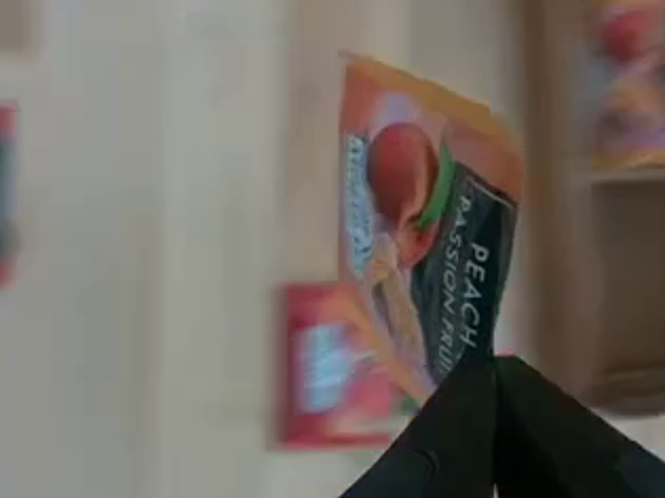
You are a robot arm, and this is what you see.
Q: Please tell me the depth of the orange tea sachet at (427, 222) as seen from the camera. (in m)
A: 0.126 m
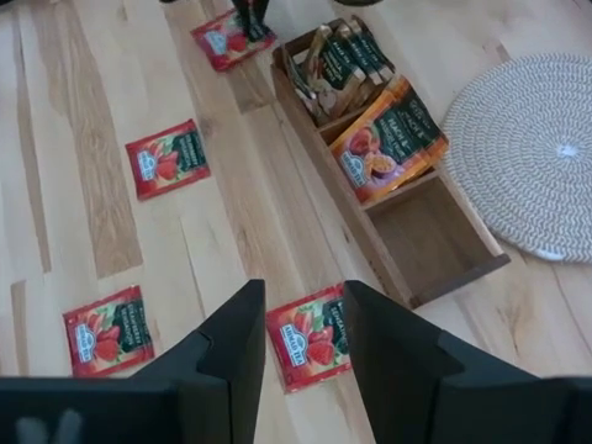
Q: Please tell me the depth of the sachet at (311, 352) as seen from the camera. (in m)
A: 0.319 m
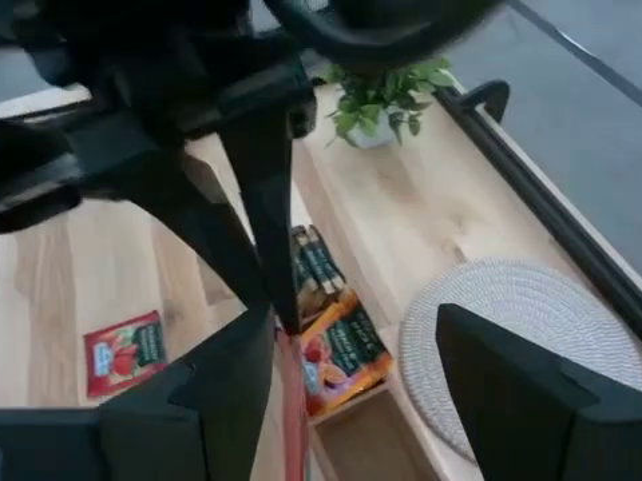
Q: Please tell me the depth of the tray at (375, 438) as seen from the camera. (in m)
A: 0.339 m
